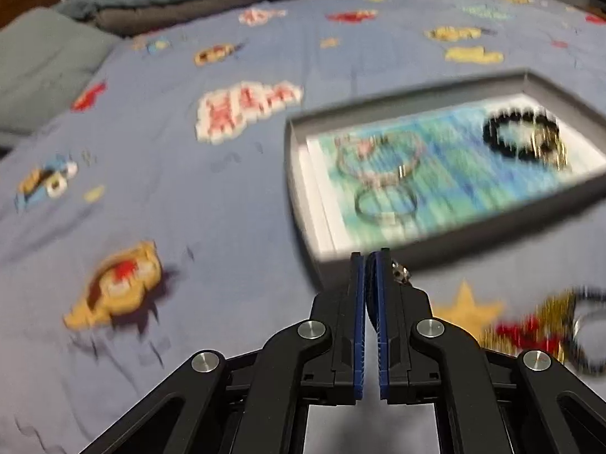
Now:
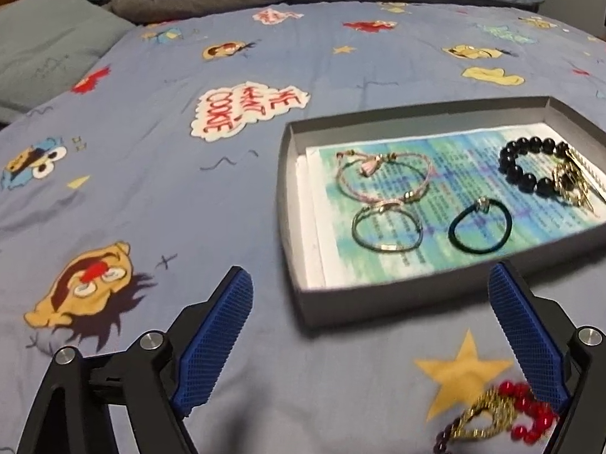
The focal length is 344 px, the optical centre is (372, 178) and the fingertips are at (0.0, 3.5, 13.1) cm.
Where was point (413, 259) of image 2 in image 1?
[410, 226]
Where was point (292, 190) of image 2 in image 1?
[299, 177]
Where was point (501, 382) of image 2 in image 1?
[497, 322]
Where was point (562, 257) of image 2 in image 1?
[544, 214]
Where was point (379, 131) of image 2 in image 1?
[371, 117]
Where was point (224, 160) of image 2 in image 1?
[231, 157]
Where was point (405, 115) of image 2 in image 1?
[395, 100]
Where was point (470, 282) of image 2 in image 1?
[461, 241]
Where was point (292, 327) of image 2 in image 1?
[312, 292]
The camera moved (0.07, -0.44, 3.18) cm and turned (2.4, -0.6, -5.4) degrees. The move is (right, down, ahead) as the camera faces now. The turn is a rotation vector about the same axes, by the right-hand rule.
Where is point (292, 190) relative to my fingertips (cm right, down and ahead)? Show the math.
In image 1: (299, 177)
Lens distortion: small
With the camera's turn undone = (299, 177) rotated by (-2.4, 0.6, 5.4) degrees = (302, 185)
Disparity in x = 302 - 292 = 10 px
Pixels from centre = 302 - 372 = -70 px
Depth = (focal length * move right - pixels from centre * move ahead) / disparity = (344 * 0.07 - (-70) * 3.18) / 10 = (24.08 - (-222.6)) / 10 = 246.68 / 10 = 24.7 cm
Right of the camera = (x - centre x) * depth / focal length = (292 - 372) * 24.7 / 344 = -5.7 cm
Down from the camera = (y - centre y) * depth / focal length = (190 - 178) * 24.7 / 344 = 0.9 cm
From the fingertips = (right, down, depth) - fingertips = (-5.7, 0.9, 24.7) - (0.0, 3.5, 13.1) = (-5.7, -2.6, 11.6) cm
Between the fingers? no
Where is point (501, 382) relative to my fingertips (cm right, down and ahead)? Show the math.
In image 1: (497, 322)
Lens distortion: too large to triangulate
Depth ≈ 14.6 cm
Right of the camera ≈ 6.7 cm
Down from the camera ≈ 10.6 cm
From the fingertips = (right, down, depth) - fingertips = (6.7, 10.6, 14.6) - (0.0, 3.5, 13.1) = (6.7, 7.1, 1.5) cm
Between the fingers? no
